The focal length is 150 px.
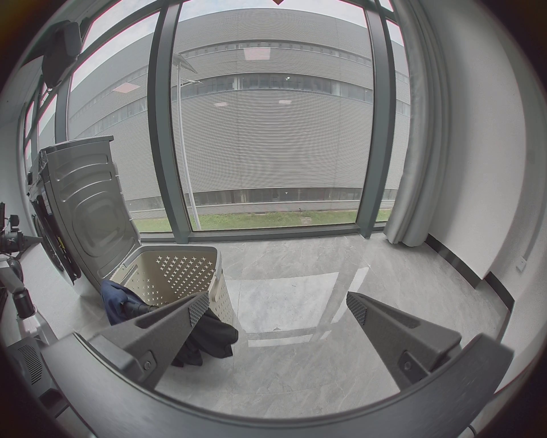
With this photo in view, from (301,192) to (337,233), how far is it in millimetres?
457

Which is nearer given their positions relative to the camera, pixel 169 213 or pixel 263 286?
pixel 263 286

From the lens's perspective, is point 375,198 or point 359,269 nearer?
point 359,269

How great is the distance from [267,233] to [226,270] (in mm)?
428

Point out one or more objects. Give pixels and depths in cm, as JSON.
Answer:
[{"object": "basket", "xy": [171, 271], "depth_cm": 53.1}]

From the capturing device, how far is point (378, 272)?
78.5cm

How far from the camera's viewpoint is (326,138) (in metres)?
0.91

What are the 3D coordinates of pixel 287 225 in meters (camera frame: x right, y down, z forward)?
(0.112, 0.057, 1.201)

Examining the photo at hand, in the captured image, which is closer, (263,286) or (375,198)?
(263,286)

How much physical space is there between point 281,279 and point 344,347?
0.46m

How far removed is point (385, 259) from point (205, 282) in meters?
1.12

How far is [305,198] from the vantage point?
1.11 metres

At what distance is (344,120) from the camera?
2.814 feet

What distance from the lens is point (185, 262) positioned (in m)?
0.51

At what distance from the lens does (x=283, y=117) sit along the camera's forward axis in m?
0.83

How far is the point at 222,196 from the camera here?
1.04m

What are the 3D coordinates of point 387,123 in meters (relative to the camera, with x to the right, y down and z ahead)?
(0.750, -0.632, 0.724)

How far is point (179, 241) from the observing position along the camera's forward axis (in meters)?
1.00
